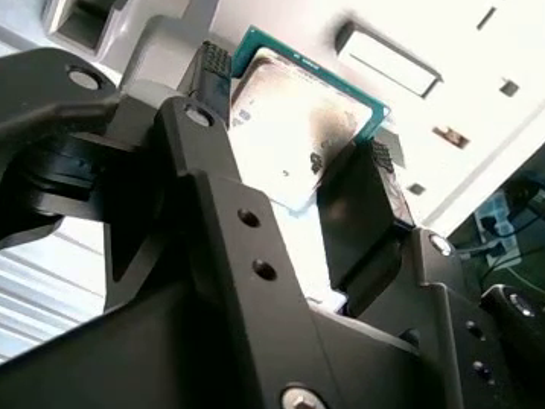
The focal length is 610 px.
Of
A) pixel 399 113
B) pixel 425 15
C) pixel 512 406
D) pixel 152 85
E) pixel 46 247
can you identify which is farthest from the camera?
pixel 46 247

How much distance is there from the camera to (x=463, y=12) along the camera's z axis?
0.313m

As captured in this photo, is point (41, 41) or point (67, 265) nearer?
point (41, 41)

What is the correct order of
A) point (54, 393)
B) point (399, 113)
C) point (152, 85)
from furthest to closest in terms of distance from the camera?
point (399, 113) → point (152, 85) → point (54, 393)

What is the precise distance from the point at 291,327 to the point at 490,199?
1.372m

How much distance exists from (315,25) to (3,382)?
0.289m

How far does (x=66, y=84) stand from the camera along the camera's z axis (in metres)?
0.105

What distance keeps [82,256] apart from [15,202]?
0.335 m

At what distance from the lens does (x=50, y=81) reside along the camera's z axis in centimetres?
10.3

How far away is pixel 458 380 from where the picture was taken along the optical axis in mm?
88

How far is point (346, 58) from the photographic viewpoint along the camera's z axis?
12.64 inches

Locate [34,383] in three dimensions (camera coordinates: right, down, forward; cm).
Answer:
(-2.5, 1.9, 6.1)

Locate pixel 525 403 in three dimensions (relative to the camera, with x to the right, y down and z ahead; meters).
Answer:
(0.048, 0.038, 0.112)

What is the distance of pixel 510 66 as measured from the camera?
0.342 metres

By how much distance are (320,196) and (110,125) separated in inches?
2.65

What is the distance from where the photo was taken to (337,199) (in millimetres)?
158

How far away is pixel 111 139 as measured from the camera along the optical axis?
4.31 inches

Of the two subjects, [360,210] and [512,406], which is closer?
[512,406]

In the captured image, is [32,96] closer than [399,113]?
Yes

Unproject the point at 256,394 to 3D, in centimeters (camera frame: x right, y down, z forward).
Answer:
(-0.2, 2.1, 6.5)

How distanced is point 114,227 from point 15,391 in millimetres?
59

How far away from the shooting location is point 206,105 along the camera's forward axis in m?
0.129
